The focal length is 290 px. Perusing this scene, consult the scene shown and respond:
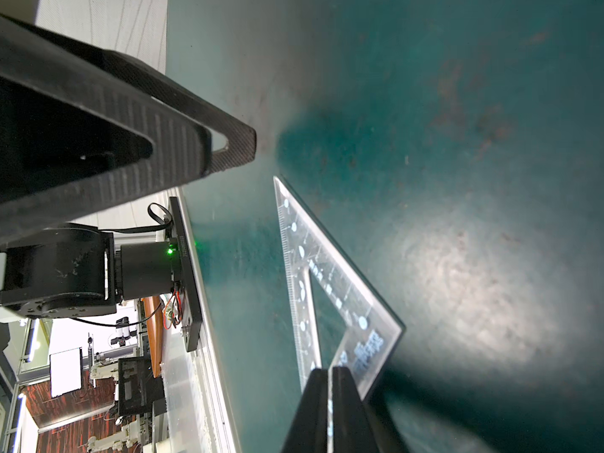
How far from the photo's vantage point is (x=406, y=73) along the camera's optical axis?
7.6 cm

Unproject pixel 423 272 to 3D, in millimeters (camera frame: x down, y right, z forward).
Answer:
(11, 33, 74)

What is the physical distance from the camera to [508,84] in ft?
0.183

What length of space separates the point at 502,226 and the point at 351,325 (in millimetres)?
57

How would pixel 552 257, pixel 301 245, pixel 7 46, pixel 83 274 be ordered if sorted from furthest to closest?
pixel 83 274, pixel 301 245, pixel 7 46, pixel 552 257

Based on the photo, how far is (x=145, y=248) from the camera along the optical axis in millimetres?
349

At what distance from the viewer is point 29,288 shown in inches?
10.55

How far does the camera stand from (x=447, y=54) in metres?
0.066

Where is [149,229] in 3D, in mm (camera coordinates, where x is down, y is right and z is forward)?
(3, -182, 358)

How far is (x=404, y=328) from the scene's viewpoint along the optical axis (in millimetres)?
79

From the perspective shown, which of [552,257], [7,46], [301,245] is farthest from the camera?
[301,245]

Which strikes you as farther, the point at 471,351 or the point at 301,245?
the point at 301,245

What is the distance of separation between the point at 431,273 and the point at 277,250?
8.6 cm

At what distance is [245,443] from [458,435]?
7.09 inches

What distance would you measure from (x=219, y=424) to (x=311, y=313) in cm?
20.8

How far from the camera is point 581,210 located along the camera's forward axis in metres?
0.047

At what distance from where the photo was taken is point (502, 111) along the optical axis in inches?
2.24

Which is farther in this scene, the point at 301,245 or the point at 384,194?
the point at 301,245

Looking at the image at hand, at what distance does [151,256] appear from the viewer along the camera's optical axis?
346 millimetres

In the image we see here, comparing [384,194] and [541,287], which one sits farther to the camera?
[384,194]

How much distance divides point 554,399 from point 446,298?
0.025m

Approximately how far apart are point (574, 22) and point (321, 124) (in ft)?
0.243

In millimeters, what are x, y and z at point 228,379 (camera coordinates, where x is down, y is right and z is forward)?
(114, -58, 233)
